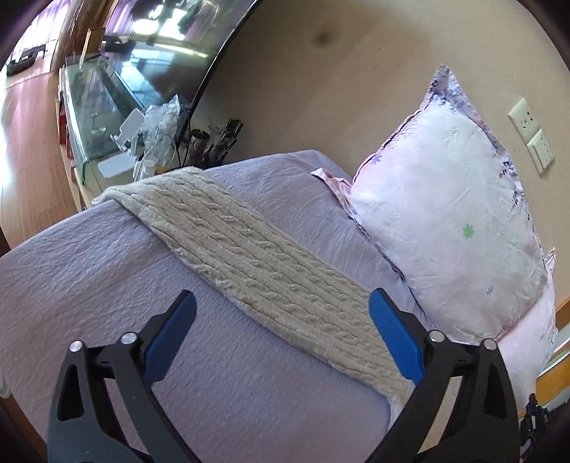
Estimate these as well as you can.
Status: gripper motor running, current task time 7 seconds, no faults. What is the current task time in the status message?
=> 7 seconds
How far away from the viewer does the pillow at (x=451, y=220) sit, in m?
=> 0.264m
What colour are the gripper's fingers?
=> Black
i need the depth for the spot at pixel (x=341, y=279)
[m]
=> 0.233m
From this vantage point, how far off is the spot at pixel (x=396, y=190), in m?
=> 0.301m
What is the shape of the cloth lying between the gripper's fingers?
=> It is a long, narrow strip.
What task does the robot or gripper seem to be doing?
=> Handling a cloth on a bed
